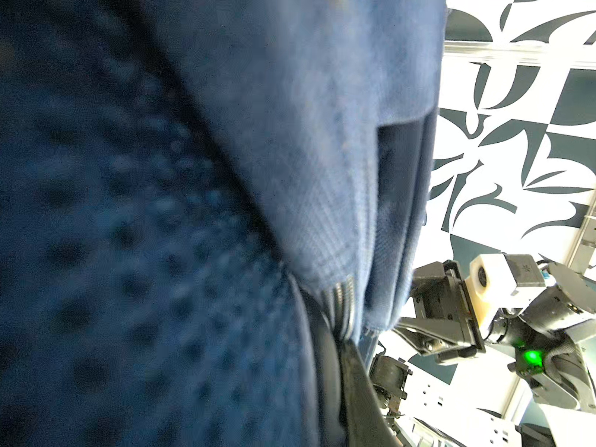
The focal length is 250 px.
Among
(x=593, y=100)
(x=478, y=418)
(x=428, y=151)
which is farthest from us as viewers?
(x=593, y=100)

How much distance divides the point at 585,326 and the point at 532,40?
67.7cm

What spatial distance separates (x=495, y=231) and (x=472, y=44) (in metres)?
0.49

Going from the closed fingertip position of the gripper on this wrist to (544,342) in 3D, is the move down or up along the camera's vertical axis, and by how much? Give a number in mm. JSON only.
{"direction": "down", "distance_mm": 78}

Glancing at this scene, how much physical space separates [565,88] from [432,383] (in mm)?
739

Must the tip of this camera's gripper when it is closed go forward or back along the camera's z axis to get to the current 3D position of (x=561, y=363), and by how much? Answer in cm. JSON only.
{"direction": "forward", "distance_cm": 15.9}

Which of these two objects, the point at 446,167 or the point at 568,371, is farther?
the point at 446,167

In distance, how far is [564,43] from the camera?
0.53m

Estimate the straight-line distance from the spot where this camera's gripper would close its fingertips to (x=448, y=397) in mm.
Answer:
536

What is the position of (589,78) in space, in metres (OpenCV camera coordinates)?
(0.712, -0.332, 0.536)

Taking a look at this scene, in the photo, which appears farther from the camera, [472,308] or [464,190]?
[464,190]

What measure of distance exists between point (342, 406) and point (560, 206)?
33.25 inches

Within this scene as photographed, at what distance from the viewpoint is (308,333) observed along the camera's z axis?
75mm

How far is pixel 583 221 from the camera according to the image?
22.06 inches

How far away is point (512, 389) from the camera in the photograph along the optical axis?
671 millimetres

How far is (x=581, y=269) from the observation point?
561 millimetres

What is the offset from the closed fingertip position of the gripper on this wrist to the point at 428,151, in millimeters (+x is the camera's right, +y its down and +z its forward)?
(35, -70, -18)

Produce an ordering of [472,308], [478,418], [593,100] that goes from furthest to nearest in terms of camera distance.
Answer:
[593,100], [478,418], [472,308]

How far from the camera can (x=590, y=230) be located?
0.55m

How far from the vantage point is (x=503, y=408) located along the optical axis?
0.69 m

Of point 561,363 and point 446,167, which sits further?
point 446,167

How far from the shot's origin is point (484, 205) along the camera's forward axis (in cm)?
66.9

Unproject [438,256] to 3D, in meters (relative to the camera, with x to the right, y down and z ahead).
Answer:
(0.439, 0.095, 0.742)

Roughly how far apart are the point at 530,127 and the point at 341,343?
84.0 cm

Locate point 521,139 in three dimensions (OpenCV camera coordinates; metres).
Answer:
(0.600, -0.211, 0.613)

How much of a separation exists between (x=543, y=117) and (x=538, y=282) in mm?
656

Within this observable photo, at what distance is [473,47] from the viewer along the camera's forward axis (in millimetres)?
626
